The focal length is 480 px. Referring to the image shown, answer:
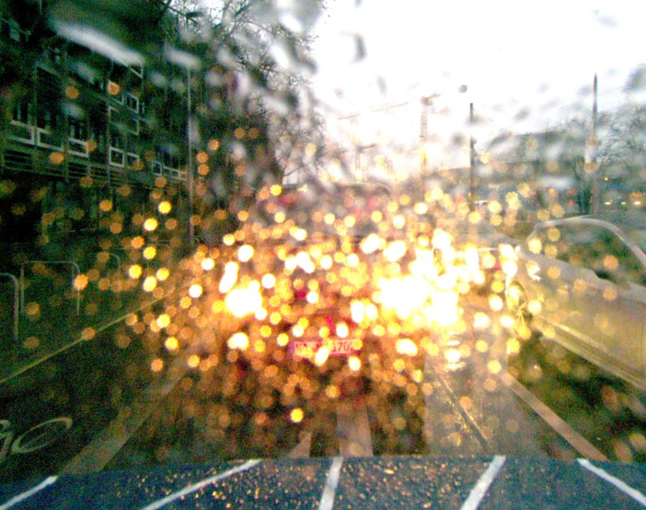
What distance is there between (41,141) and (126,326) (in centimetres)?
1798

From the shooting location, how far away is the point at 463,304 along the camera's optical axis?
9.68 metres

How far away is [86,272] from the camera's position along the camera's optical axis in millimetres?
14088

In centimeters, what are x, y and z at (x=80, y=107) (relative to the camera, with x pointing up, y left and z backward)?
(849, 1373, -2710)

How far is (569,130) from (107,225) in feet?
201

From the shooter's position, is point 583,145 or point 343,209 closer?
point 343,209

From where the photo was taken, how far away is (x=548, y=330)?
473 centimetres

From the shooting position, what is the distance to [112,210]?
31.8 metres

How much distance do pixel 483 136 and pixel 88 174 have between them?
87.6 ft

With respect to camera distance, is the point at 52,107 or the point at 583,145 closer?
the point at 52,107

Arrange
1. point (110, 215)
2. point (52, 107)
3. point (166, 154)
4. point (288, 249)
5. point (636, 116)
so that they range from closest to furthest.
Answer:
1. point (288, 249)
2. point (52, 107)
3. point (110, 215)
4. point (166, 154)
5. point (636, 116)

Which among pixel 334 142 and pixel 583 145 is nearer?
pixel 334 142

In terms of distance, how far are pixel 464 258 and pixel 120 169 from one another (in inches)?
1030

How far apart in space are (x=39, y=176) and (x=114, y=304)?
1792cm

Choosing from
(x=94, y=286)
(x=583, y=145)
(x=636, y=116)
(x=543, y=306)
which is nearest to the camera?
(x=543, y=306)

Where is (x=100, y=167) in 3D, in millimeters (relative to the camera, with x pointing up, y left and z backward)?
(5095, 12625, -27501)

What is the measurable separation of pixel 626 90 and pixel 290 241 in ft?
252

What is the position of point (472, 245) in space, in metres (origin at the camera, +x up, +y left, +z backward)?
(0.24, -3.07, -9.61)

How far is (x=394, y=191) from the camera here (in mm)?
67326

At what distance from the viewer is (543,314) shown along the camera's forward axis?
485cm

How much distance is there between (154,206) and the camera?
40.1 meters

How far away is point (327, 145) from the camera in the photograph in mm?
60161

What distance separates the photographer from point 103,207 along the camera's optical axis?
31168 mm
